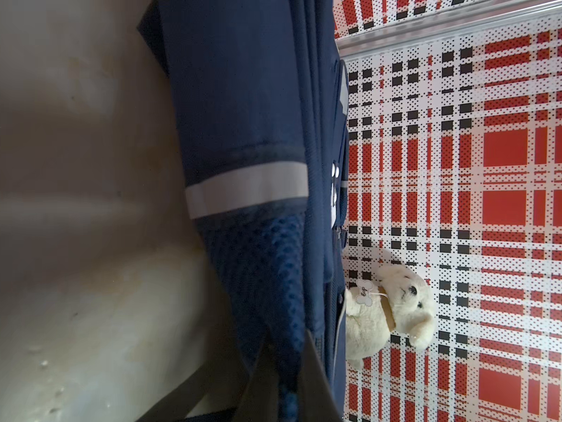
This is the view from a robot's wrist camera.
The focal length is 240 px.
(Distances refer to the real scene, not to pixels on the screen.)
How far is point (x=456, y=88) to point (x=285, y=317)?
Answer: 25.2 inches
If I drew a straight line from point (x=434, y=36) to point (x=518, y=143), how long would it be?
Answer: 10.9 inches
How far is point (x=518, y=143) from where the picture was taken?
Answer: 18.4 inches
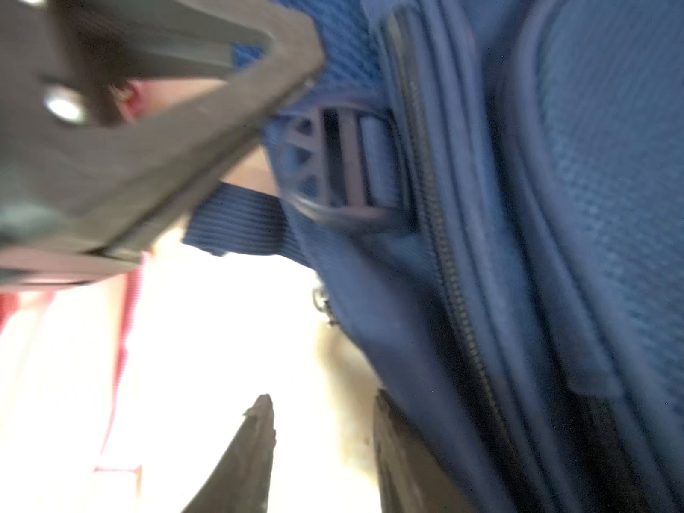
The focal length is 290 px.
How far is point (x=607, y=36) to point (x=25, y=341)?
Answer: 8.9 inches
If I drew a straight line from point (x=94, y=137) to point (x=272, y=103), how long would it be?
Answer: 1.7 inches
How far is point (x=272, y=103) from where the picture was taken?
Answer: 3.2 inches
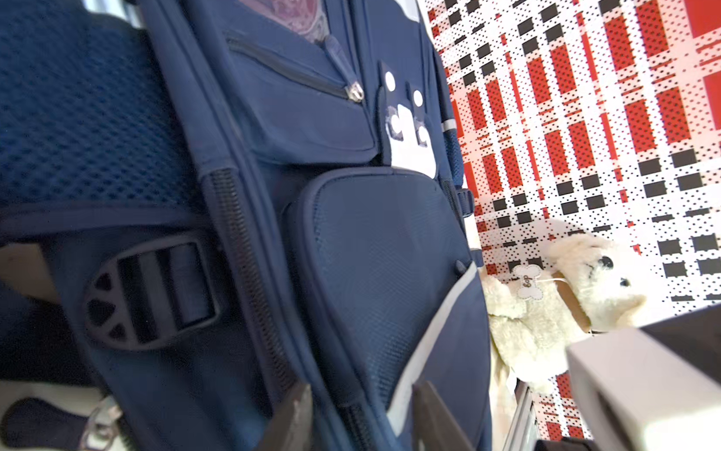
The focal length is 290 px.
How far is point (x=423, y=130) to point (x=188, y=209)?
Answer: 9.1 inches
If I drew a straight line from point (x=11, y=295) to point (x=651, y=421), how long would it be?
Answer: 7.3 inches
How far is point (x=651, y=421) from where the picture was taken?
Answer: 2.6 inches
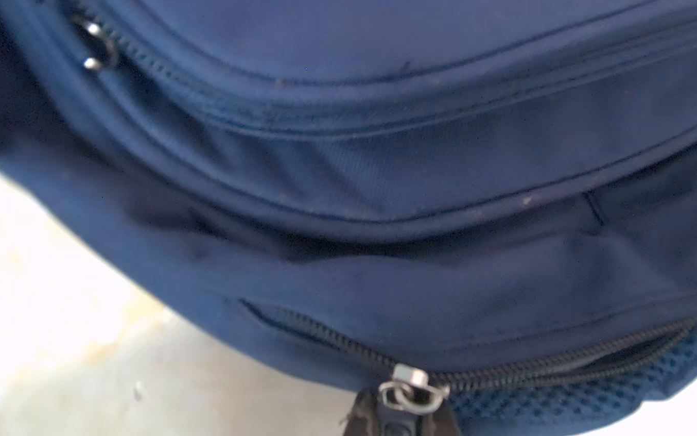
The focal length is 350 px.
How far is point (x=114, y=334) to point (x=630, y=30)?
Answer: 6.9 inches
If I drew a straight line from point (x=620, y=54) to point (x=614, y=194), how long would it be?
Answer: 1.7 inches
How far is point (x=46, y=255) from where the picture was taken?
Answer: 4.9 inches
